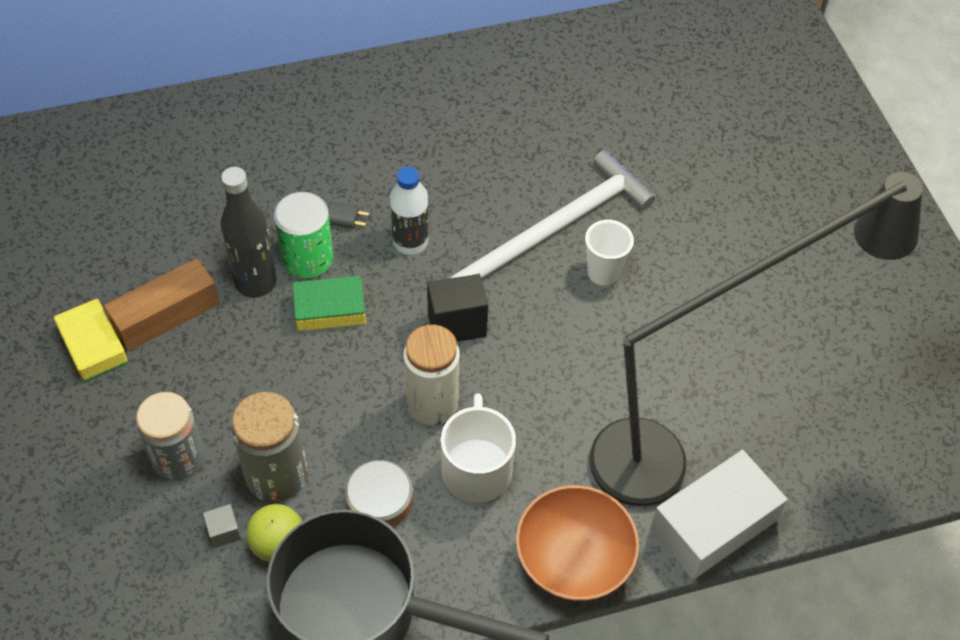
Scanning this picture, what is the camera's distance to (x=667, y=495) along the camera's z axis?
1666 millimetres

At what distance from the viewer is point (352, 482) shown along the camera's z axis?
1.64 m

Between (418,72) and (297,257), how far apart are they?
0.44 m

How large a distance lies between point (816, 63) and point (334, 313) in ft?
2.99

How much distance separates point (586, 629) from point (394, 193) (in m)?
1.11

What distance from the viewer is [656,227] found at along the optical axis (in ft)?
6.30

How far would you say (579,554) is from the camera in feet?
5.34

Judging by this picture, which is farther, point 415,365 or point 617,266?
point 617,266

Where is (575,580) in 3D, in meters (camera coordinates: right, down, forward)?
(0.118, 0.322, 1.610)

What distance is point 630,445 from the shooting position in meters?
1.70

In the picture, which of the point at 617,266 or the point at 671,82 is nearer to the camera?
the point at 617,266

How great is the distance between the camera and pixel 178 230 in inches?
74.68

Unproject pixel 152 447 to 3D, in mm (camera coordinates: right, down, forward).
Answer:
(-403, 157, 1601)

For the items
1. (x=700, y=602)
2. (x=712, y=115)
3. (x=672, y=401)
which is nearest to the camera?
(x=672, y=401)

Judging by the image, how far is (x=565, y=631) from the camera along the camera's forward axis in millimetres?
2516

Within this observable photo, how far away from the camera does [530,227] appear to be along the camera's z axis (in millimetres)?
1915

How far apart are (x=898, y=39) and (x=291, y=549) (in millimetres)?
2499
